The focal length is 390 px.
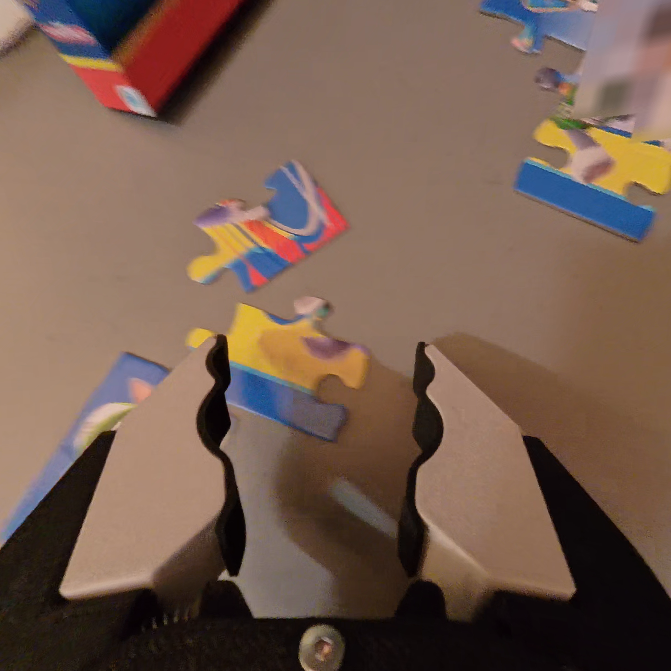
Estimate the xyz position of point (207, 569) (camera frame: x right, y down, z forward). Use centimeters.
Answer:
(-2.2, 4.1, 6.3)

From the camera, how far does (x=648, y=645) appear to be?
50 mm

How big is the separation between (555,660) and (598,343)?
5.86 inches

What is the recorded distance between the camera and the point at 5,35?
226 mm

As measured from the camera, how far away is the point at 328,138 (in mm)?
205

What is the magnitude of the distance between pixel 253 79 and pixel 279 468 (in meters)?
0.195

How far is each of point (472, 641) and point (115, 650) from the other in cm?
4.7

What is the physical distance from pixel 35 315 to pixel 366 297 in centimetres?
15.0

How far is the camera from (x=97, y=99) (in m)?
0.209

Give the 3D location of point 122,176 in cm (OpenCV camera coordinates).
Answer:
(-10.4, -7.5, 20.0)

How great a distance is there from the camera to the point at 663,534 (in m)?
0.140

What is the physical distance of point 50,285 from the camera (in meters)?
0.182

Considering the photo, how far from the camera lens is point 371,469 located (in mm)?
151

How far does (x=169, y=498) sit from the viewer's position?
0.233 ft

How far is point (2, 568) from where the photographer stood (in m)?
0.058

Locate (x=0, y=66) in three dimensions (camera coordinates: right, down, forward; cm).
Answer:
(-17.8, -13.9, 22.5)
